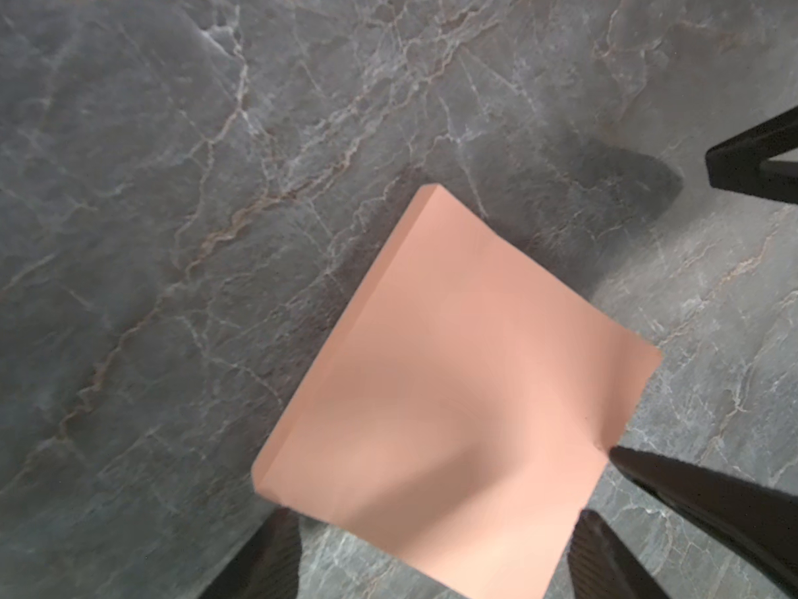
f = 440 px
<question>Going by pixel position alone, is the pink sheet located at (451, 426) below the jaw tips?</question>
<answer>No.</answer>
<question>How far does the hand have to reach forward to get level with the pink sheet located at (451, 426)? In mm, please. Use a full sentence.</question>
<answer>The gripper's remaining advance to be level with the pink sheet located at (451, 426) is 19 mm.</answer>
